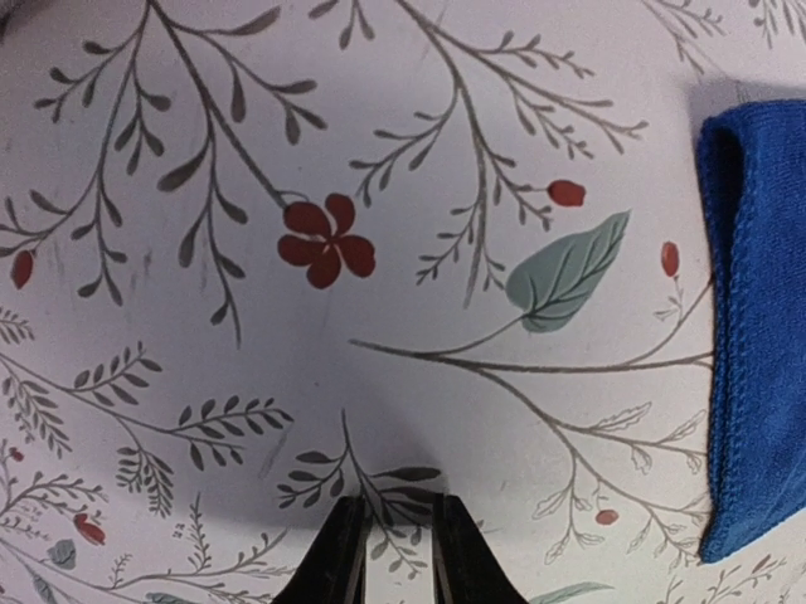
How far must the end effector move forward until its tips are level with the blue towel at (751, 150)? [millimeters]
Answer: 12 mm
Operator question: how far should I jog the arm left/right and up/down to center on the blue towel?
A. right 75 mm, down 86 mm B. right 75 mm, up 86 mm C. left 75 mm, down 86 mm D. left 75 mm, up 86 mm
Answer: B. right 75 mm, up 86 mm
